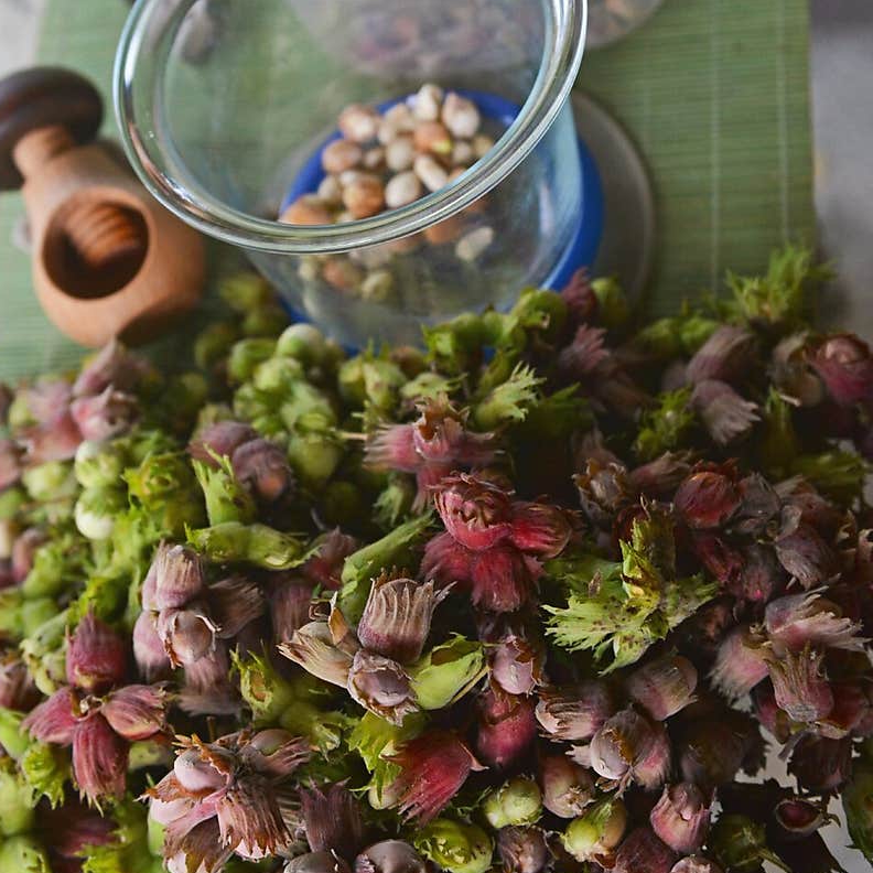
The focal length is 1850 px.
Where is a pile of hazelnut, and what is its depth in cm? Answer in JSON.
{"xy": [395, 182], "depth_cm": 59.0}
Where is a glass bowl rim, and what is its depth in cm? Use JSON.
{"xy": [453, 191], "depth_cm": 49.6}
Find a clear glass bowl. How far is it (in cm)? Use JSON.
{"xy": [376, 45], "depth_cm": 63.1}
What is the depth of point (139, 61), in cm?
56.4
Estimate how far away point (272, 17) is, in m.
0.629
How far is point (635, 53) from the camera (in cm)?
64.7
